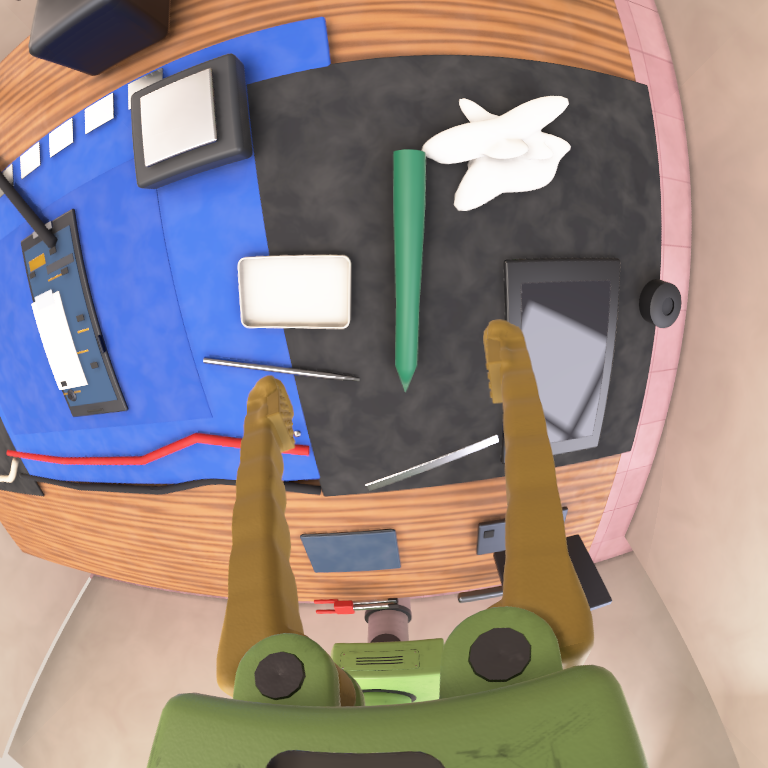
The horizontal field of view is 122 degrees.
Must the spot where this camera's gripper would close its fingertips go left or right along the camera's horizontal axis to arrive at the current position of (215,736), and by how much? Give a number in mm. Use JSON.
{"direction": "left", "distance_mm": 20}

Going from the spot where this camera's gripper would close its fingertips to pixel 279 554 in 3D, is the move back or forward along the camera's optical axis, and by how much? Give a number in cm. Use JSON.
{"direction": "back", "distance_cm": 9.6}

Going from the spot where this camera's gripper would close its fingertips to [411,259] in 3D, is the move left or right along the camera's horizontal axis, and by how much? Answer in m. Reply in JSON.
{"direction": "right", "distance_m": 0.030}

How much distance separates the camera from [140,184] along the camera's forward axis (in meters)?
0.32

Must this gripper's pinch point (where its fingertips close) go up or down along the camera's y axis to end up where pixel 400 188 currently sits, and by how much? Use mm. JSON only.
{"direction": "up", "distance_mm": 205}

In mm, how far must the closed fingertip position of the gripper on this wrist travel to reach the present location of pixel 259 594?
124

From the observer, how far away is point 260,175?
14.51 inches

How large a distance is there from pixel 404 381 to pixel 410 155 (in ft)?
0.90

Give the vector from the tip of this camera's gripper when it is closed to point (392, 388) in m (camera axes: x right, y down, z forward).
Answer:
(0.011, 0.013, 0.316)

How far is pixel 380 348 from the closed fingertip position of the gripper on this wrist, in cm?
29.4

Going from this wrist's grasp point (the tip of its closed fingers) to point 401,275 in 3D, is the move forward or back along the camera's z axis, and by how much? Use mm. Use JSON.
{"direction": "forward", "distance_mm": 225}

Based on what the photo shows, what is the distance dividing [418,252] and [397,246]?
0.081 ft

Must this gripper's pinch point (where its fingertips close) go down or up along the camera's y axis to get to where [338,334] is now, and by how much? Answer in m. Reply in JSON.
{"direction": "up", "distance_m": 0.056}

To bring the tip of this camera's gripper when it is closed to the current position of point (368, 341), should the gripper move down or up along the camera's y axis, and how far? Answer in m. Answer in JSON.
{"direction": "up", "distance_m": 0.048}

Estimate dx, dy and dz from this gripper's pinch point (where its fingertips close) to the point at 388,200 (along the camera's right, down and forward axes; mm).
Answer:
(5, -208, 214)

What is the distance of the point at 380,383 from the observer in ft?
1.59

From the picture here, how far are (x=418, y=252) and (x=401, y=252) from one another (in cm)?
1.9

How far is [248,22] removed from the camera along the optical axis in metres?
0.28

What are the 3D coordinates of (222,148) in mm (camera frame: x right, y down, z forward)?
(-179, -261, 314)

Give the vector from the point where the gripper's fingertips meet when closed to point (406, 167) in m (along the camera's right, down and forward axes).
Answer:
(0.024, -0.225, 0.167)
